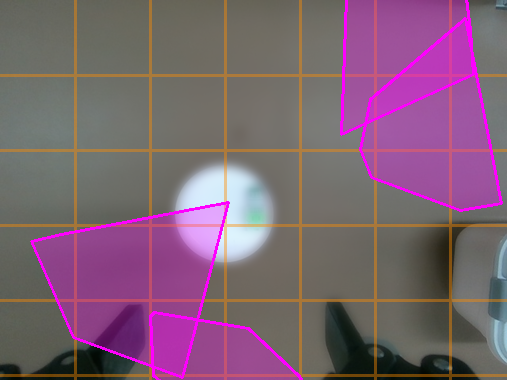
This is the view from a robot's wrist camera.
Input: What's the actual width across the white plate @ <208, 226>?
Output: 188 millimetres
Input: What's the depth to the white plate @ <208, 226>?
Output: 594 millimetres
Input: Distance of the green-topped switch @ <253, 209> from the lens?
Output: 568 millimetres
